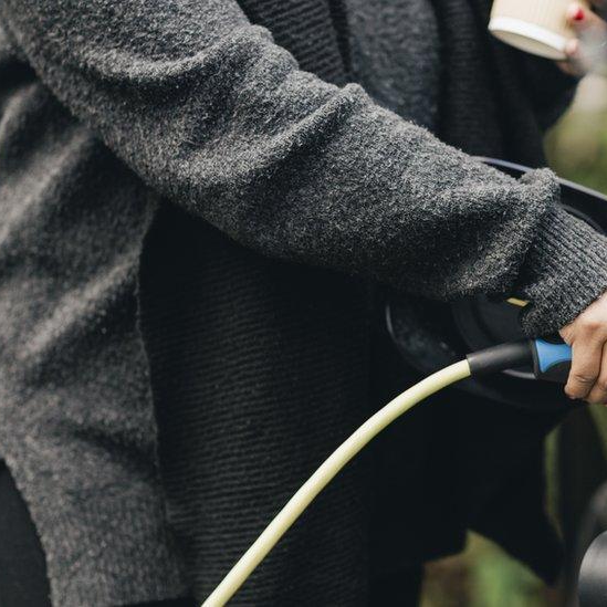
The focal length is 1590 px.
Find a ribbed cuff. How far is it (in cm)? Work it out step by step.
Location: (566, 271)
Opposite edges: (524, 331), (595, 231)
Apparent span = sqrt((595 - 524)^2 + (331 - 231)^2) = 123 px
Real span: about 8.5 cm
Depth = focal length * real span / apparent span = 1590 * 8.5 / 123 = 109.9 cm
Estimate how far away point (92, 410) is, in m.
1.299
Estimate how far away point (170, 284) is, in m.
1.267
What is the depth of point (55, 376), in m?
1.306
